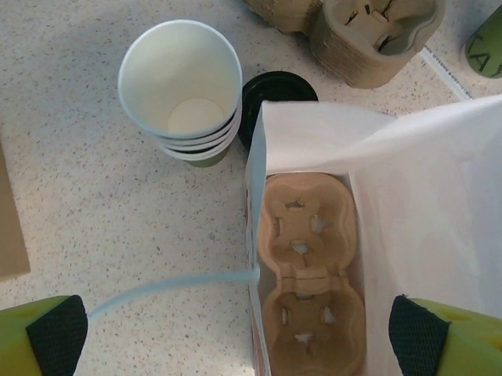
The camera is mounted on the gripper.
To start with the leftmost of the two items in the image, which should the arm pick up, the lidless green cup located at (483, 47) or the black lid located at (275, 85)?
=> the black lid
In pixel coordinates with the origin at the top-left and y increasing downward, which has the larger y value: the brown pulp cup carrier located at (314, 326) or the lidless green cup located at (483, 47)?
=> the brown pulp cup carrier
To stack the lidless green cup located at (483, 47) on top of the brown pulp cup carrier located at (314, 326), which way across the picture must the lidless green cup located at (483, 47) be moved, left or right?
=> left
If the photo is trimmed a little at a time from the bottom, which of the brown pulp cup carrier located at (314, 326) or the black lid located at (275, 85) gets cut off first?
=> the brown pulp cup carrier
